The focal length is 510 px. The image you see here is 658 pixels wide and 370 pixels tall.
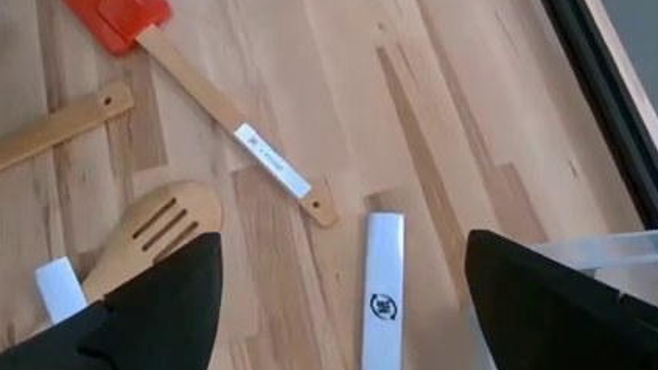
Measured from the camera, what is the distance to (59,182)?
378mm

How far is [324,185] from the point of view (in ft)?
1.234

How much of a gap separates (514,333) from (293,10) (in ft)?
1.212

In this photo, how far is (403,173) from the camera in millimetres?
378

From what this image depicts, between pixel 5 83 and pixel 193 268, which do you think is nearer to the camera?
pixel 193 268

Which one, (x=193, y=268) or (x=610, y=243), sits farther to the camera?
(x=610, y=243)

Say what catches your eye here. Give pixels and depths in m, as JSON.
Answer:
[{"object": "small white knife", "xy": [380, 303], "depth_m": 0.353}, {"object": "red spatula", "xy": [120, 3], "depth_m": 0.406}]

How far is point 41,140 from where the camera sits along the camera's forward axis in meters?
0.381

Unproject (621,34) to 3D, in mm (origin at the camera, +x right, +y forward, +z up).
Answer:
(748, 1304, 385)

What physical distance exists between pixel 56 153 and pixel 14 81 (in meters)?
0.077

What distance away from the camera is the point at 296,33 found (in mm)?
406

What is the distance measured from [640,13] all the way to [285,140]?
1.323 m

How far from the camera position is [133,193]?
37.6cm

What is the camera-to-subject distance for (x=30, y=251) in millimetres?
366

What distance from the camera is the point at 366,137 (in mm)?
385

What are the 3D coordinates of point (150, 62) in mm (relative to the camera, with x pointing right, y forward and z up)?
(-146, 401, 100)

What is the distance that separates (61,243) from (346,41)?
269mm

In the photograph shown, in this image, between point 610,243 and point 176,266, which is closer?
point 176,266
